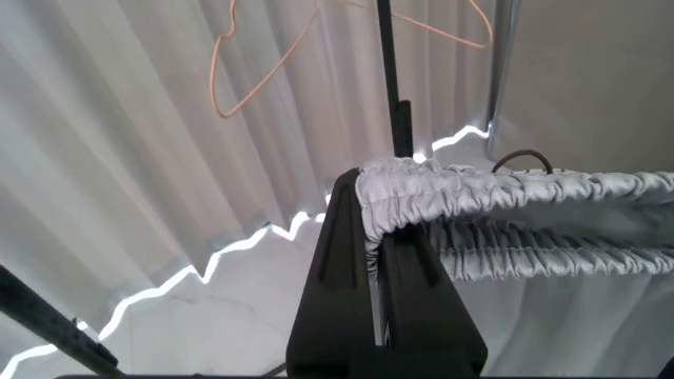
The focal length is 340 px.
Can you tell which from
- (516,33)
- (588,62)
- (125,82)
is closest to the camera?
(125,82)

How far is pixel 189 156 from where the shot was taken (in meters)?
1.190

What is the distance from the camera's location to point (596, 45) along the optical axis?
1.145m

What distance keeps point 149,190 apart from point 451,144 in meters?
1.419

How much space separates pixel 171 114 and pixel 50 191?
42.9cm

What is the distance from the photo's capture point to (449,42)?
1505 millimetres

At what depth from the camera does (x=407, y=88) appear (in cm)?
150.1

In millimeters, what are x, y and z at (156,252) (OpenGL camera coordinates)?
(-684, -232, -1299)

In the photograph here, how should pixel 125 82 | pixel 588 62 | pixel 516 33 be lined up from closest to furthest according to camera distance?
pixel 125 82 < pixel 588 62 < pixel 516 33

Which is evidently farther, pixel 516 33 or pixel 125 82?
pixel 516 33

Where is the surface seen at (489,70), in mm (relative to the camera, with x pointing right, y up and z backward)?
(730, 577, -1615)

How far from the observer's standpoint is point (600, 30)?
111.9cm

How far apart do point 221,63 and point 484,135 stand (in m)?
1.329

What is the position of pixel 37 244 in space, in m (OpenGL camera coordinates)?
(-0.952, -0.170, -1.079)

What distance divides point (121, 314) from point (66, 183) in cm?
56.6

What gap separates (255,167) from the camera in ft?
4.307

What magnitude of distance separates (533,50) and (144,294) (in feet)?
5.941

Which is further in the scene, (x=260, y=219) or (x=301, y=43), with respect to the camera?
(x=260, y=219)

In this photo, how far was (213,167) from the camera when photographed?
1245 mm

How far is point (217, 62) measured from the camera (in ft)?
3.520

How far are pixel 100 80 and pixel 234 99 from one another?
0.378m

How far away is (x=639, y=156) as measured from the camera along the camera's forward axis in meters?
1.145

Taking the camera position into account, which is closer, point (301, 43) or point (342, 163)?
point (301, 43)
